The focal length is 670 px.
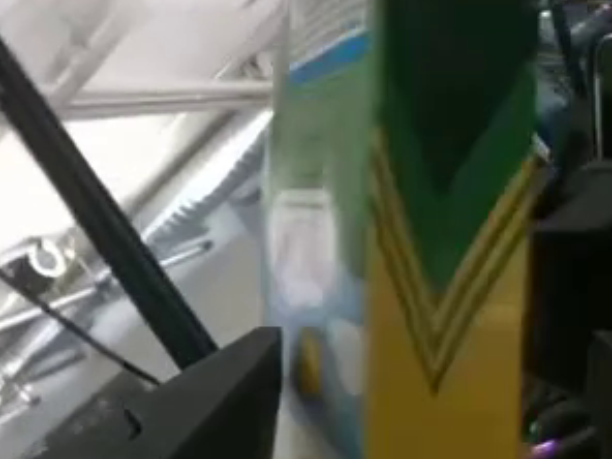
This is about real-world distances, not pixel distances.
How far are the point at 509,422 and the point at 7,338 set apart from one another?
471.1cm

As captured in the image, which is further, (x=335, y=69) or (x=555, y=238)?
(x=555, y=238)

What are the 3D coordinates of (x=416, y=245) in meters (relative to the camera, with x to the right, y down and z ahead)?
(0.016, 0.002, 0.092)

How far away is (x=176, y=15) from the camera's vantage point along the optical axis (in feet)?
12.106

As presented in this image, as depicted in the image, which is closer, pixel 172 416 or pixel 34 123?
pixel 172 416

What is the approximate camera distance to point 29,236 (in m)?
4.139

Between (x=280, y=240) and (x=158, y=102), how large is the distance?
405.7 centimetres

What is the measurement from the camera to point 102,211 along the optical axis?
0.677 meters

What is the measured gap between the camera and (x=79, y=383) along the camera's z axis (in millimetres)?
4380

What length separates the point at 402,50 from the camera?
9.2cm

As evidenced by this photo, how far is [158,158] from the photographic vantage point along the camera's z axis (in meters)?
4.444

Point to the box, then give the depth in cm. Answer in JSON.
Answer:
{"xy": [422, 257], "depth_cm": 9.2}

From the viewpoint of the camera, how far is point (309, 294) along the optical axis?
0.108m

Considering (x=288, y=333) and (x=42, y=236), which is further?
(x=42, y=236)

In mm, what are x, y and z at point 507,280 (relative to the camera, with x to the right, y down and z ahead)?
(29, 7, 93)

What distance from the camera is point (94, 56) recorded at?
3457mm

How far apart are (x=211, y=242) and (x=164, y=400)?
14.896ft

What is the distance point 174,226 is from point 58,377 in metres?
1.184
